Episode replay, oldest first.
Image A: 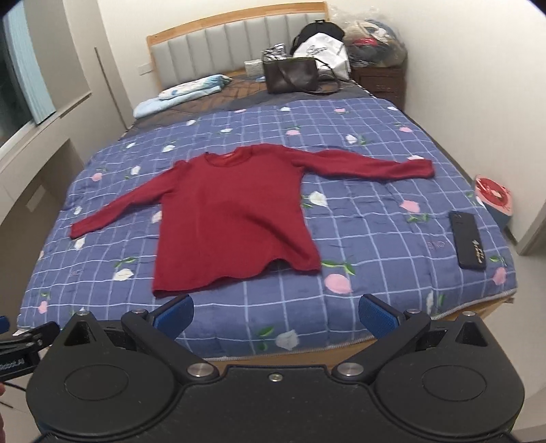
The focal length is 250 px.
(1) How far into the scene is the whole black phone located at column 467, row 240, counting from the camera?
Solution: Around 0.464 meters.
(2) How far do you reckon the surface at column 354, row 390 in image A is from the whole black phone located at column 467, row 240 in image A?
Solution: Around 0.590 meters.
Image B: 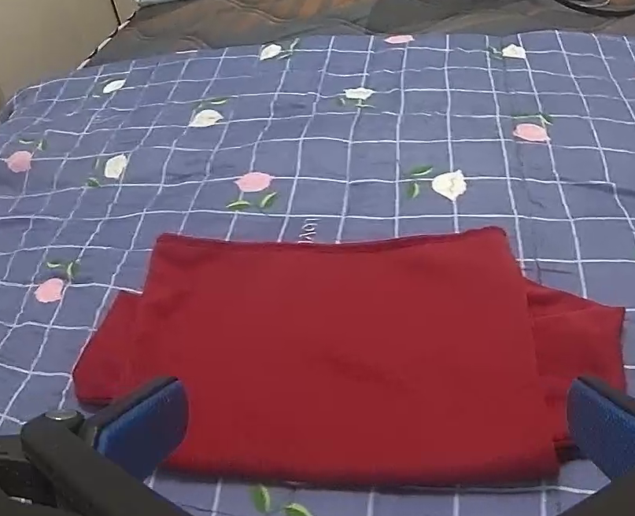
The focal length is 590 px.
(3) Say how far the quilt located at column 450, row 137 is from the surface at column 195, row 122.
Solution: Around 0.408 meters.
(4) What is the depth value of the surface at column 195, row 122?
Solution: Around 0.915 meters.
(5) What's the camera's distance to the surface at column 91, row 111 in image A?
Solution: Around 1.440 meters.
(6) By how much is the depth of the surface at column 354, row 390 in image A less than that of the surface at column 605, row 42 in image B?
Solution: 0.835 meters.
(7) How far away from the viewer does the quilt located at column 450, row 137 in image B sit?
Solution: Around 0.765 meters.
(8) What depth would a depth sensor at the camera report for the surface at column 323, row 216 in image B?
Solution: Around 0.715 meters.
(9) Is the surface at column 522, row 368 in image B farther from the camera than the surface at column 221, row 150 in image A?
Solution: No.
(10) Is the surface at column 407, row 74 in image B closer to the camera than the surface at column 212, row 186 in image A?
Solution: No.
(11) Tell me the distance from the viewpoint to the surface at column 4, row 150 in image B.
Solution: Around 0.932 meters.
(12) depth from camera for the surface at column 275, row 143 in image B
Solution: Around 0.829 meters.
